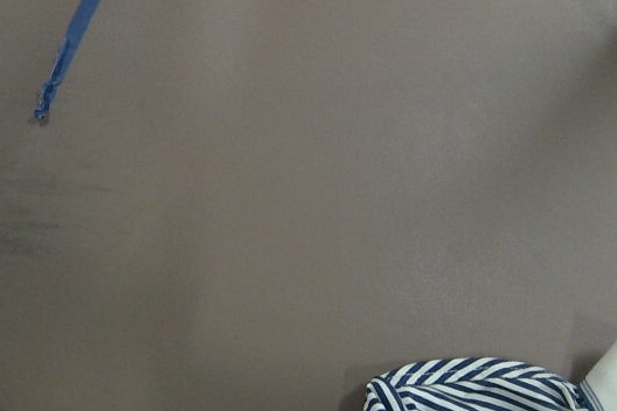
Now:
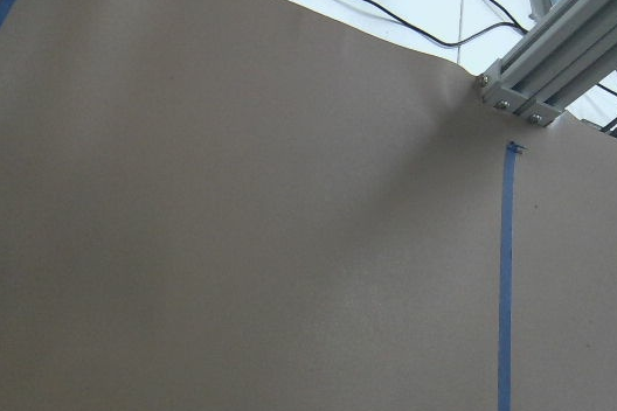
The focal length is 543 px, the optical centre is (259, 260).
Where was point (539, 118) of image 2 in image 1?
out of view
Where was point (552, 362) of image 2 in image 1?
out of view
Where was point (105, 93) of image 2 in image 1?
[237, 18]
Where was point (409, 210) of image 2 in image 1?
[581, 144]
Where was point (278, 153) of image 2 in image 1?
[428, 80]
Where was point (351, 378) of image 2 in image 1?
[523, 334]
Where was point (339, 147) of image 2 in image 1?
[496, 73]
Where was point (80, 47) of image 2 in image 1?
out of view
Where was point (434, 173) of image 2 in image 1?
[607, 101]
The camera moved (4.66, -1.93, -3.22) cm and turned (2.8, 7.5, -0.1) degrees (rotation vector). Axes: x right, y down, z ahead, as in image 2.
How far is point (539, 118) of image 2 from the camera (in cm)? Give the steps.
Same point in image 1: out of view, so can't triangulate
Depth ≈ 46.1 cm
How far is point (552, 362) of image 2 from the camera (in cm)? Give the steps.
Same point in image 1: out of view, so can't triangulate
Depth ≈ 38.8 cm
